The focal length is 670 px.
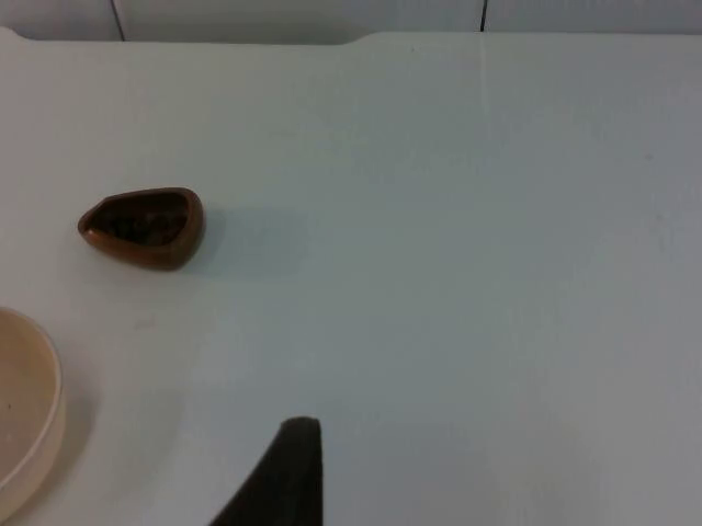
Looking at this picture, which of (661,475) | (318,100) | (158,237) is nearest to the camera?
(661,475)

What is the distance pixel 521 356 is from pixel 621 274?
0.365 ft

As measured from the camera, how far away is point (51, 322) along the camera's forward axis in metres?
0.487

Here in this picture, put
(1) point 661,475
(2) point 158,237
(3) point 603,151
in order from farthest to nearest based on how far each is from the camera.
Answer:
(3) point 603,151 → (2) point 158,237 → (1) point 661,475

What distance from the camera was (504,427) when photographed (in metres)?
0.422

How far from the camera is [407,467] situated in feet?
1.334

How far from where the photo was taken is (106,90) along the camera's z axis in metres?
0.672

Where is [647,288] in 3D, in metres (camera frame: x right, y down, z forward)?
(0.217, 0.005, 0.491)

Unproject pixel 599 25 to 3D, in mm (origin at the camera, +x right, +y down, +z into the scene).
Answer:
(267, -275, 722)

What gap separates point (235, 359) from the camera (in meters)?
0.461

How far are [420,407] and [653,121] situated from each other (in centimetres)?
37.4

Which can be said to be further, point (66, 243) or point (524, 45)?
point (524, 45)

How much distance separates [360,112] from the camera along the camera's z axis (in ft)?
2.096

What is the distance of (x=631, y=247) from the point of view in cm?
51.7

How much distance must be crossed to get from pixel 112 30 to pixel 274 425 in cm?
53.8

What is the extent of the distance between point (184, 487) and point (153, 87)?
1.405 ft

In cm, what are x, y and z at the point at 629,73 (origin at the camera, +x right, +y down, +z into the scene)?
(27.6, -20.6, 66.6)

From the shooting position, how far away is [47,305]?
1.631ft

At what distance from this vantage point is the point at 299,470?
0.096 metres

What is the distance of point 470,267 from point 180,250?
21.9 cm

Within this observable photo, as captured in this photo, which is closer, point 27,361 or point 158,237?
point 27,361

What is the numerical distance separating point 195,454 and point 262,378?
6.5 centimetres

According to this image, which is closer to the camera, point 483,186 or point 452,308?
point 452,308
